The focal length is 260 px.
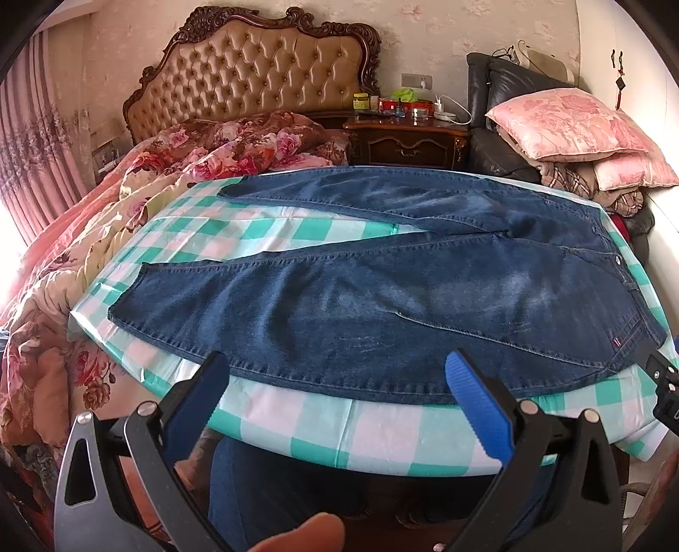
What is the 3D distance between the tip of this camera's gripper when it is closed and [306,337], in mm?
160

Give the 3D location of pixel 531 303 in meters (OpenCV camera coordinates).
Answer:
(0.241, 0.030, 0.262)

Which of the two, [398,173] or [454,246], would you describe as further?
[398,173]

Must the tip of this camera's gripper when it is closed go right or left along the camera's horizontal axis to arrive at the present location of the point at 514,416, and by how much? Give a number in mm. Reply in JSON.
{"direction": "right", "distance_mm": 55}

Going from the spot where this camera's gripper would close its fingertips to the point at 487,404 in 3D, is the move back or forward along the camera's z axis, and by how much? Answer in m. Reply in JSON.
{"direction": "back", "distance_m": 0.059}

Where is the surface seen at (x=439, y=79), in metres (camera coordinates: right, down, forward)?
(0.567, -1.128, 1.075)

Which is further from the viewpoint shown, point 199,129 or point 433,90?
point 199,129

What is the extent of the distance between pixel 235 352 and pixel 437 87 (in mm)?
1595

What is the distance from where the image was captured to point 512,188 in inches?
18.36

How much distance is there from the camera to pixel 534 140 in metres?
0.559

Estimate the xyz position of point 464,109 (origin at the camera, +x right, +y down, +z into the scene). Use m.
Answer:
(0.638, -0.869, 1.021)

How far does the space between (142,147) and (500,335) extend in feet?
6.114

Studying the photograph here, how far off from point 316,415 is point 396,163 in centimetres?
113.3

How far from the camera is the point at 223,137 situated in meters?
1.131

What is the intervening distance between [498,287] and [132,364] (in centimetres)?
50.9

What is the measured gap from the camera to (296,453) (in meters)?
0.208

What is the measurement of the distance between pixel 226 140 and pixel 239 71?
1.887 feet

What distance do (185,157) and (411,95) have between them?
1.258 metres

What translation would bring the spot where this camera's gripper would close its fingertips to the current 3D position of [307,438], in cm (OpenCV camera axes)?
(-2.9, 11.3, 7.9)

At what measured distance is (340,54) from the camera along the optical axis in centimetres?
103.0

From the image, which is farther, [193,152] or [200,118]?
[200,118]

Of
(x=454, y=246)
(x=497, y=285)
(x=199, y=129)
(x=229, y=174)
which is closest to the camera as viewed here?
(x=497, y=285)

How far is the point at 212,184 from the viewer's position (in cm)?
68.3

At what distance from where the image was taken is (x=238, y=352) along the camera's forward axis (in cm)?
27.7

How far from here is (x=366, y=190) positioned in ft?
1.631

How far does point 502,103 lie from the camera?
77.0cm

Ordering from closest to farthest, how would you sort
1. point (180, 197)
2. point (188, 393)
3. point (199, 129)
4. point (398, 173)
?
point (188, 393)
point (398, 173)
point (180, 197)
point (199, 129)
